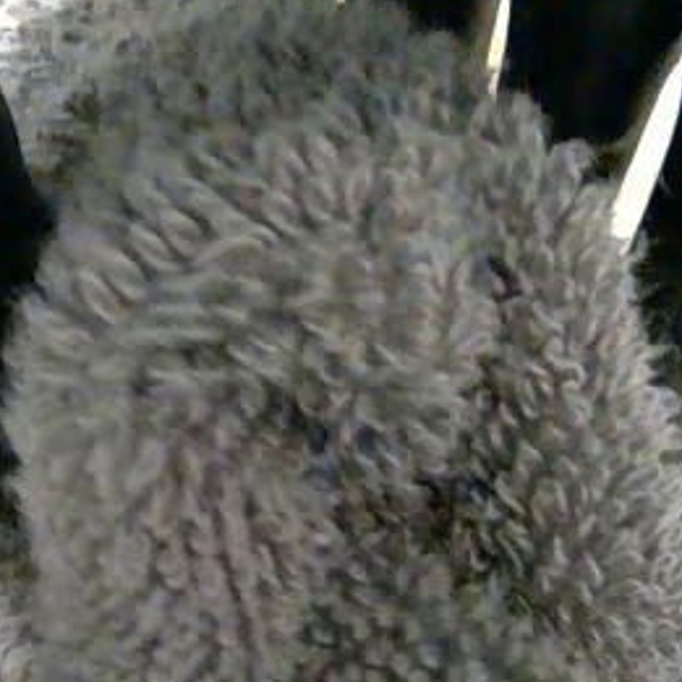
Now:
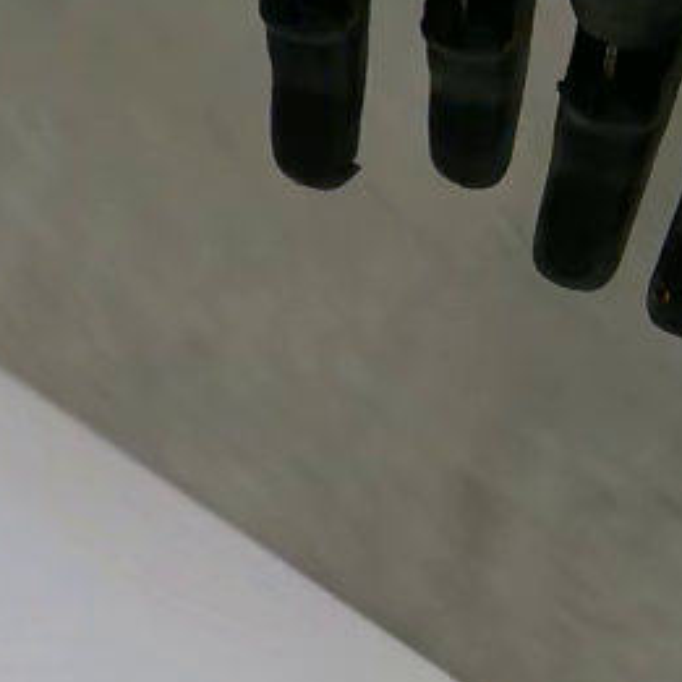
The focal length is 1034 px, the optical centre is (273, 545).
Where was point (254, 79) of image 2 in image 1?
out of view
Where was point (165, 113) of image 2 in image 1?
out of view
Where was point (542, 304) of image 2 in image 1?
out of view
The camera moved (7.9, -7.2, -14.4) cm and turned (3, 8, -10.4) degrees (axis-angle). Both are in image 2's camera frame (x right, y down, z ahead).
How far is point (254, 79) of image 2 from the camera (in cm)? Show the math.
Same point in image 1: out of view, so can't triangulate
Estimated depth ≈ 71.0 cm
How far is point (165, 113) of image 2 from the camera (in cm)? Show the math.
Same point in image 1: out of view, so can't triangulate
Estimated depth ≈ 75.0 cm
